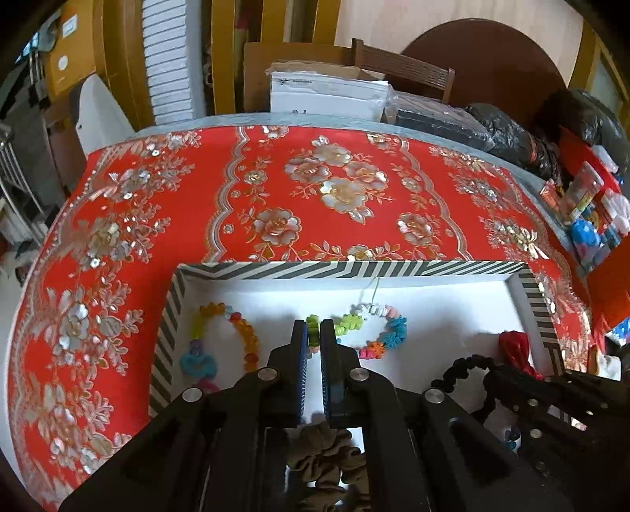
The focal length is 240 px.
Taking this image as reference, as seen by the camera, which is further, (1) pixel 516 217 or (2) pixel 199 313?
(1) pixel 516 217

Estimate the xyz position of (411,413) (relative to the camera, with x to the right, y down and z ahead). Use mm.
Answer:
(29, 46, 60)

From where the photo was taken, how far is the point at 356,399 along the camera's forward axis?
0.226 feet

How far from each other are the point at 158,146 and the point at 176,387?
1.169 ft

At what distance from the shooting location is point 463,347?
0.169 meters

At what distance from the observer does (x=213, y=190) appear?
0.246 meters

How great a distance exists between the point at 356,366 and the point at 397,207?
222mm

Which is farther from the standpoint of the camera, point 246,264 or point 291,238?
point 291,238

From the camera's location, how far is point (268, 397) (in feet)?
0.226

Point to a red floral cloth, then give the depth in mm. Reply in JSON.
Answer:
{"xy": [315, 189], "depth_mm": 262}

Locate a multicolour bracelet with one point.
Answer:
(374,331)

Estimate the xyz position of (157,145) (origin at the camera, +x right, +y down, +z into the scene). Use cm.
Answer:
(-25.3, -19.1, 29.4)

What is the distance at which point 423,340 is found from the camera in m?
0.170

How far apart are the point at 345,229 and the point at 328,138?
0.191 meters

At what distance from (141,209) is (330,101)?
0.426 meters

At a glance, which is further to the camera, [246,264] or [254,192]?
[254,192]

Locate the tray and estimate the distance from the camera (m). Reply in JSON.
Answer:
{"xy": [354, 270], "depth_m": 0.169}

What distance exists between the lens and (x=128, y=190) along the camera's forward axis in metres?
0.238

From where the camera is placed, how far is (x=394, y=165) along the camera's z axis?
31.8 cm

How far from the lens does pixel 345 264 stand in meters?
0.164

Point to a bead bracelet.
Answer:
(225, 339)
